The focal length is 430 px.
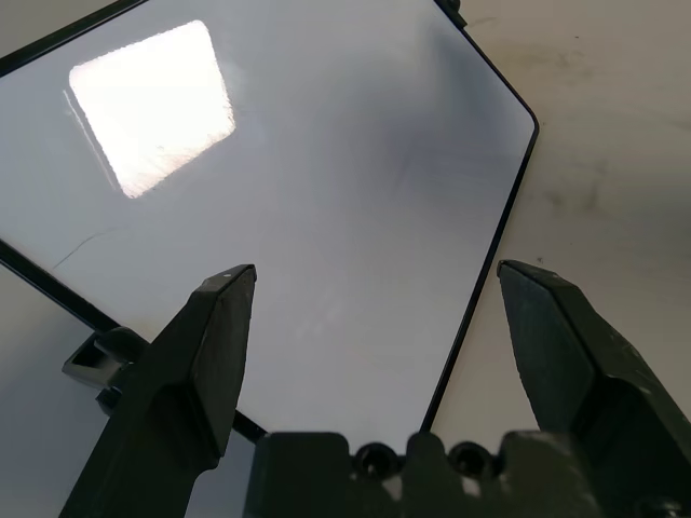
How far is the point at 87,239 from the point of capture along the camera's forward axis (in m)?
0.146

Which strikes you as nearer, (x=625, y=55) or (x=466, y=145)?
(x=466, y=145)

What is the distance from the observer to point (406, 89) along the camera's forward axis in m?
0.250

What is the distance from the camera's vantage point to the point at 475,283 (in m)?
0.232

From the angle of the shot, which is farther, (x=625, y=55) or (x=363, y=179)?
(x=625, y=55)

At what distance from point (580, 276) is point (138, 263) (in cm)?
21.7

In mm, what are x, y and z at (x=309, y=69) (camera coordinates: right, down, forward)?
(-21, -98, 217)

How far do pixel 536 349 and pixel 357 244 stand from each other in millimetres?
115

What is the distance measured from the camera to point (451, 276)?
22.4cm

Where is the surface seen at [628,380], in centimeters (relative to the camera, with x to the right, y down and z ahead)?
(4.6, 2.0, 7.1)

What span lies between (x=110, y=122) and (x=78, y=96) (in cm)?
1.4

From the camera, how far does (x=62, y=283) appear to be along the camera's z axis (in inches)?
5.48

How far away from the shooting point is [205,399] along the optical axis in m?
0.081

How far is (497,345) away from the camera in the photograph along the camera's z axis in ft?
0.687

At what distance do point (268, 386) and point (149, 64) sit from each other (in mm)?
139

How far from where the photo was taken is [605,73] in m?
0.365

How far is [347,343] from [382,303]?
0.027 meters

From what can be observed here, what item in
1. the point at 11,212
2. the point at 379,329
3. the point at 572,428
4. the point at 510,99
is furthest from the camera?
the point at 510,99

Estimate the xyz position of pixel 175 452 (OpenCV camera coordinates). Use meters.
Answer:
(-0.032, 0.035, 0.077)

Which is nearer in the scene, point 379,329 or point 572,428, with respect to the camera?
point 572,428

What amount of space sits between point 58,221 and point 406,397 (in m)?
0.152

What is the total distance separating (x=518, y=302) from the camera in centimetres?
10.7

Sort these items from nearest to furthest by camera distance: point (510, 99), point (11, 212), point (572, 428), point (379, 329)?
1. point (572, 428)
2. point (11, 212)
3. point (379, 329)
4. point (510, 99)
